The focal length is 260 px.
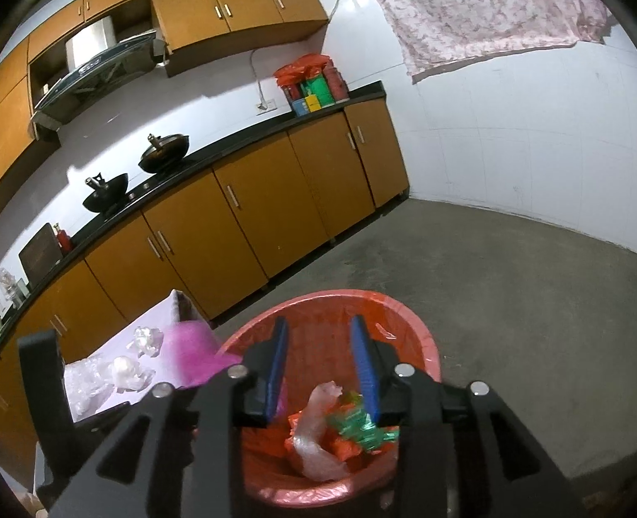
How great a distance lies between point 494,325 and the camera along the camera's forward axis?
26.73 inches

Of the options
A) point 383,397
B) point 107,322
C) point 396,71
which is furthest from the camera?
point 396,71

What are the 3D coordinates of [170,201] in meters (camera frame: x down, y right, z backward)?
(-0.253, -0.651, -0.970)

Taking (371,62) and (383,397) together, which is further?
(371,62)

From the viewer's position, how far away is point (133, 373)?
0.286 meters

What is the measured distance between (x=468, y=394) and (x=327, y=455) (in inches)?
11.21

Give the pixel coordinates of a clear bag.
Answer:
(316, 438)

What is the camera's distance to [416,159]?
148.8cm

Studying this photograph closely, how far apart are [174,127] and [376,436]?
1809 mm

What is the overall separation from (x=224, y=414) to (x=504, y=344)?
845 mm

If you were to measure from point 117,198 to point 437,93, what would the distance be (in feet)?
5.942

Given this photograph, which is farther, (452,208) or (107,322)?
(452,208)

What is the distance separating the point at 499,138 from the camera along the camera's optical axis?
0.933m

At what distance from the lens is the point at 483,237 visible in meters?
1.067

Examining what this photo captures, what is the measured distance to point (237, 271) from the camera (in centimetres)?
122.7

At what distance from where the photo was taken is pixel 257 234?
4.035ft

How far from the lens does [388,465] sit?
13.6 centimetres

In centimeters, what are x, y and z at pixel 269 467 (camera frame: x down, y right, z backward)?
(25.8, -6.1, -23.4)
